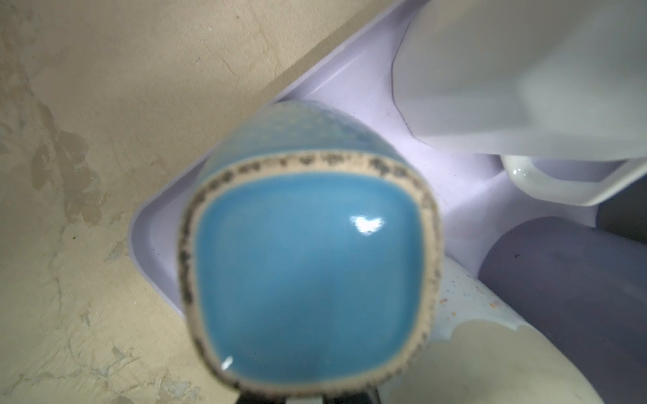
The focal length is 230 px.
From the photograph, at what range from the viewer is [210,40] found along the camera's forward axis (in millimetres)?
132

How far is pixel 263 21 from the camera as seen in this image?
0.429ft

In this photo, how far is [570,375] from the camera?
86 millimetres

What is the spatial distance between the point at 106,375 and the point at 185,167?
0.599 ft

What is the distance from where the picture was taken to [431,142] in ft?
0.449

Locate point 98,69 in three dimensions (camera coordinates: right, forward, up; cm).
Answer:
(-12.6, 13.5, 7.0)

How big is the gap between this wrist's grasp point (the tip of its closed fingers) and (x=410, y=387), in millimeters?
54

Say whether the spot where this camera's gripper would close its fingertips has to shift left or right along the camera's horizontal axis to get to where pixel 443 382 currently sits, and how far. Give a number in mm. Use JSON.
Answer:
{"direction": "right", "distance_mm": 54}

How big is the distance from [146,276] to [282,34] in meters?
0.167

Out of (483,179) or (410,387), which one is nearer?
(410,387)

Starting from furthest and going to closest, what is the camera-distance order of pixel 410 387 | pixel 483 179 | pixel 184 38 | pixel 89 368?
1. pixel 89 368
2. pixel 483 179
3. pixel 184 38
4. pixel 410 387

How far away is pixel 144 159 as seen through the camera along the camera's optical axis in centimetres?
14.7

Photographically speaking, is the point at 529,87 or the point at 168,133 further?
the point at 168,133

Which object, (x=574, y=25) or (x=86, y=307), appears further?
(x=86, y=307)

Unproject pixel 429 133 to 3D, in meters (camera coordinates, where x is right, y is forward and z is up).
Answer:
(0.065, 0.125, 0.032)

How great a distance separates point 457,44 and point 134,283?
23.2 centimetres

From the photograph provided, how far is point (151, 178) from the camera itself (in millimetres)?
150

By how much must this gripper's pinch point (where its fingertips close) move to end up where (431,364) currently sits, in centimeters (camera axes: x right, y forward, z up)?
(5.3, 0.3, -1.8)

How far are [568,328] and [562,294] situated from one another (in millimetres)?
15

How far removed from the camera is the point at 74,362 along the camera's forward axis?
183 mm

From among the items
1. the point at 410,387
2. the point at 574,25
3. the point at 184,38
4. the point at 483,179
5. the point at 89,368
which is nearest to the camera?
the point at 574,25

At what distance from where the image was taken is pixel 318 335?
6.4cm

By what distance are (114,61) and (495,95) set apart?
0.627ft

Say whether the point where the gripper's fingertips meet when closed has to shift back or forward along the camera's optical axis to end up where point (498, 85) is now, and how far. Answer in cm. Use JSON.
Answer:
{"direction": "back", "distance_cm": 2.4}

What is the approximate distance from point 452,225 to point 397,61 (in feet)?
0.357

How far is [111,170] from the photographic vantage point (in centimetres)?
14.9

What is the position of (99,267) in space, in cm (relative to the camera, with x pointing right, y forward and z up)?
(-15.3, 16.4, -4.9)
